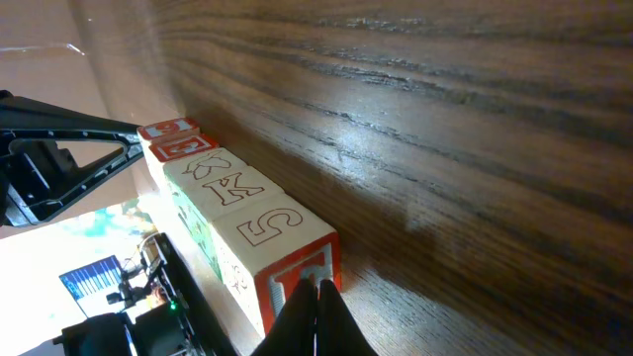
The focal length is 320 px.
From the wrist camera view, is the red-letter block at pixel (275, 241) on the gripper's left side? (Y/N) Y
how far ahead along the gripper direction is the red-letter block at pixel (275, 241)
(in centimetres) 0.5cm
camera view, up or down, to get the fingers pointed at the red-letter block at pixel (275, 241) Up
